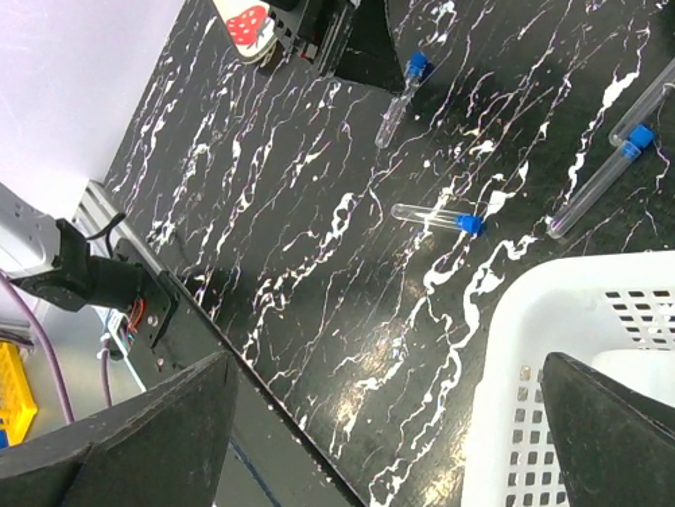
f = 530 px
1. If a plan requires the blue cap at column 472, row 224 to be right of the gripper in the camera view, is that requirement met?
Yes
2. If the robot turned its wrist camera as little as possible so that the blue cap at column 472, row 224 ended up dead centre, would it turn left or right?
Right
